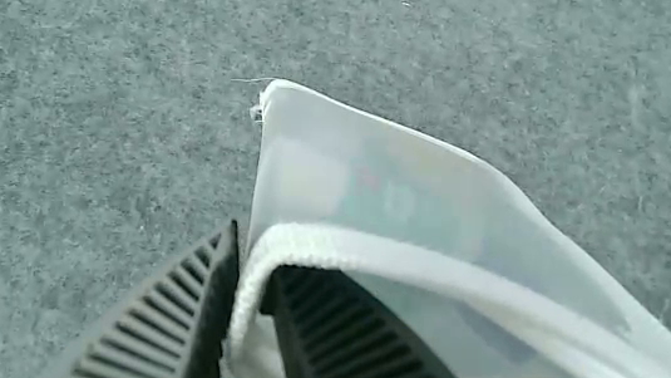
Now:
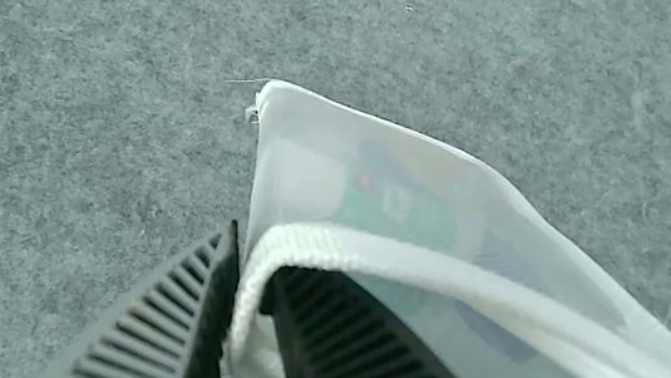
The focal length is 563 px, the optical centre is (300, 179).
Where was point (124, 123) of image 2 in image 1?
[123, 120]
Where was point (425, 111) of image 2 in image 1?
[423, 106]
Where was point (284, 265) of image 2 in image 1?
[282, 264]
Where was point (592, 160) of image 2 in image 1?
[589, 154]
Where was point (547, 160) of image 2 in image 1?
[544, 155]
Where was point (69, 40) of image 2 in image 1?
[67, 37]
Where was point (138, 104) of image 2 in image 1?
[137, 101]
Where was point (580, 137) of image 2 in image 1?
[576, 132]
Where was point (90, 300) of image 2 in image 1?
[90, 296]
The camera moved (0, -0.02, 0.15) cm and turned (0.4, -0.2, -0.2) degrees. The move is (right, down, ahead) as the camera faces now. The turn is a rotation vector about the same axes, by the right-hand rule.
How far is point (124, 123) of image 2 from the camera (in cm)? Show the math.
Same point in image 1: (123, 120)
Lens distortion: small
Without the rotation = (123, 120) rotated by (-0.4, 0.2, 0.2) degrees = (125, 123)
Disparity in x = 125 − 124 = 1 px, too small to triangulate
Estimated depth ≈ 31.9 cm
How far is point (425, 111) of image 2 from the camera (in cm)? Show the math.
Same point in image 1: (423, 106)
Lens distortion: small
Without the rotation = (423, 106) rotated by (-0.4, 0.2, 0.2) degrees = (425, 110)
Disparity in y = 110 − 111 = -1 px, too small to triangulate
Estimated depth ≈ 36.6 cm
